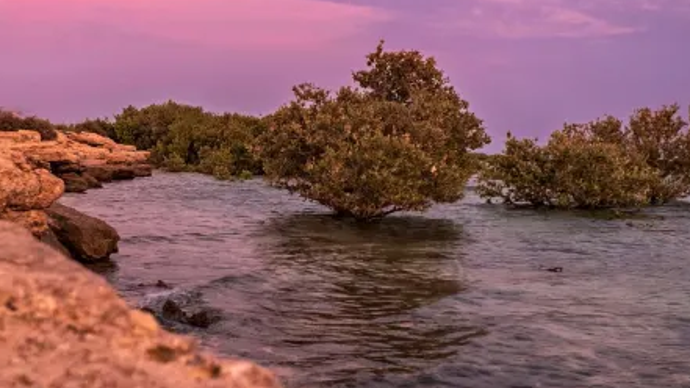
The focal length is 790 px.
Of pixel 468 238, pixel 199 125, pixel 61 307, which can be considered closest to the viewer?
pixel 61 307

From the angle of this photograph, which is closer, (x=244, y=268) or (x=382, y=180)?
(x=244, y=268)

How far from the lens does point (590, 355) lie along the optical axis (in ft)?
43.7

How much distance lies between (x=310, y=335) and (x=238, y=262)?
26.7 ft

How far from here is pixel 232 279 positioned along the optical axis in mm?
18573

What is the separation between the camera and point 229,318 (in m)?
14.7

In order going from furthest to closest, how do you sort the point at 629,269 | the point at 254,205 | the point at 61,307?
the point at 254,205
the point at 629,269
the point at 61,307

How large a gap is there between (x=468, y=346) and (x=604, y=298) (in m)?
6.33

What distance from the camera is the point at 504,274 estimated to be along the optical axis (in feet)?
69.5

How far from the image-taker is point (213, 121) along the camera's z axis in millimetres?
75278

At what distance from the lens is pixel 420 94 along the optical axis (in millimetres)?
40233

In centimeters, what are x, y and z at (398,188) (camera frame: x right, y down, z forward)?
(199, -21, 3025)

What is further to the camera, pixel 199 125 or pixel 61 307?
pixel 199 125

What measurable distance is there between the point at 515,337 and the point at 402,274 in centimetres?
641

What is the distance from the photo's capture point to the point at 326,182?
102ft

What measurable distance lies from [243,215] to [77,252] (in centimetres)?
1451

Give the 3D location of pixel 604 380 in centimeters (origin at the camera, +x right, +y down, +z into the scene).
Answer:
(378, 274, 1193)

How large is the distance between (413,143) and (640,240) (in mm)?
10146

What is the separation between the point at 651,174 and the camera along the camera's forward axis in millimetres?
41930

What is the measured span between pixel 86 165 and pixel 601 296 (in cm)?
3655

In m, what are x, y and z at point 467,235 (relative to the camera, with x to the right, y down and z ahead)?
(4.42, 1.52, 29.31)

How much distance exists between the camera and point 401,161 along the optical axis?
30606 millimetres

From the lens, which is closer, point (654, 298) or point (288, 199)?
point (654, 298)
